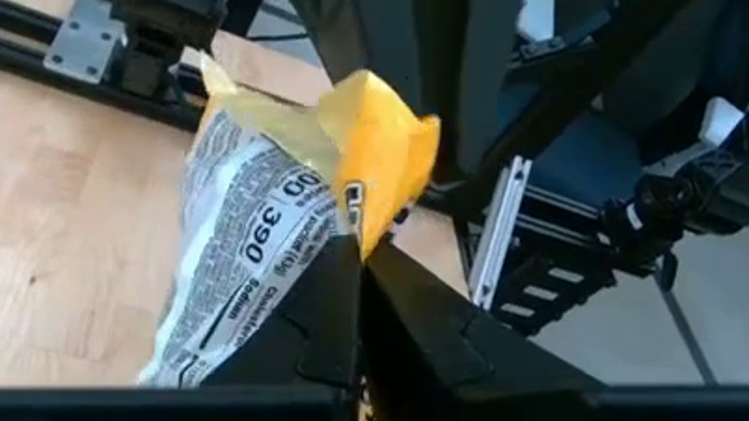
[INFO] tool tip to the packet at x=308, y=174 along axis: 1 cm
